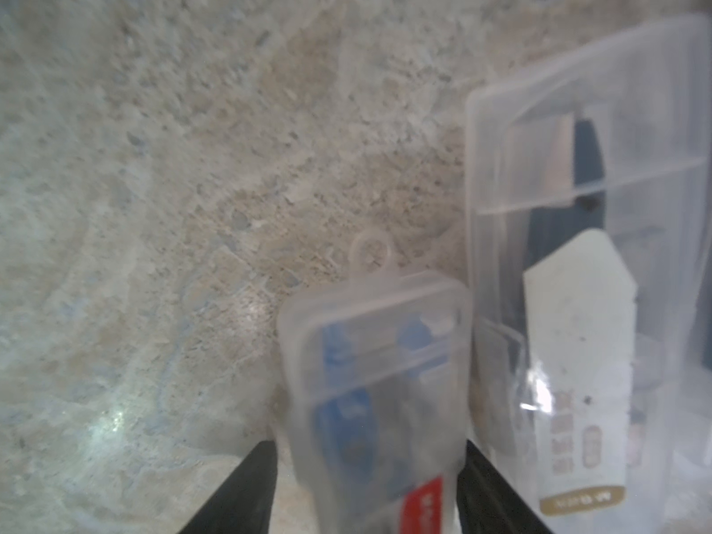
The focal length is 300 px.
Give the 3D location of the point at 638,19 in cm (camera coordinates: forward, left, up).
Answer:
(6.0, -5.7, 4.7)

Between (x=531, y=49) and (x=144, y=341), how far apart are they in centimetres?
11.5

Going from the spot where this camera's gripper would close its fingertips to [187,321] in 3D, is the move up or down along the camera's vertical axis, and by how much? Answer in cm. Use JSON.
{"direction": "up", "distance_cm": 4.1}

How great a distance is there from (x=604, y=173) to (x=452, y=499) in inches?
3.40

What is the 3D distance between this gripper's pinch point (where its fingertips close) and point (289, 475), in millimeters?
27

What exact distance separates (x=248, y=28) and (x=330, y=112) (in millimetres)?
22

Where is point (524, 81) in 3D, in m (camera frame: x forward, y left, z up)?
(0.065, -0.036, 0.037)

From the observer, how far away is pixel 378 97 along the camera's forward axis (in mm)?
67

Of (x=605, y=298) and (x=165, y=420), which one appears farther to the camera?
(x=165, y=420)

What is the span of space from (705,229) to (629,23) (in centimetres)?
4.7

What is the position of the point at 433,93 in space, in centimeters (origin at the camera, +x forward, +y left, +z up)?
(6.6, -1.7, 3.5)

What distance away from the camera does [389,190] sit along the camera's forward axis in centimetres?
7.2

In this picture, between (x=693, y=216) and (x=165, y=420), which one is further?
(x=165, y=420)

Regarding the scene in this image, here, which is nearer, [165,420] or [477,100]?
[477,100]

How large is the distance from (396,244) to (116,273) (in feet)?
0.237

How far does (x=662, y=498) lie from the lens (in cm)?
9.4

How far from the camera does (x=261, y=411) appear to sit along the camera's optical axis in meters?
0.088

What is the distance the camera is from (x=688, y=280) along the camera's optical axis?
2.80 inches

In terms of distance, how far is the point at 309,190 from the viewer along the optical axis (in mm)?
73

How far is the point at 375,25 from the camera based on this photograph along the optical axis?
0.063 meters

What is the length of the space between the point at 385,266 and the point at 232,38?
2.23 inches

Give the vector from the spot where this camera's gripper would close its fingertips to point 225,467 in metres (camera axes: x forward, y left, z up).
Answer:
(0.001, 0.045, -0.005)

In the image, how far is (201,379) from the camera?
0.283 feet

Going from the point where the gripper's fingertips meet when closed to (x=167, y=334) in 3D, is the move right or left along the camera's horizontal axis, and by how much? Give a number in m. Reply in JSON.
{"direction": "left", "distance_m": 0.056}

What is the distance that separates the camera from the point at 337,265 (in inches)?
3.04
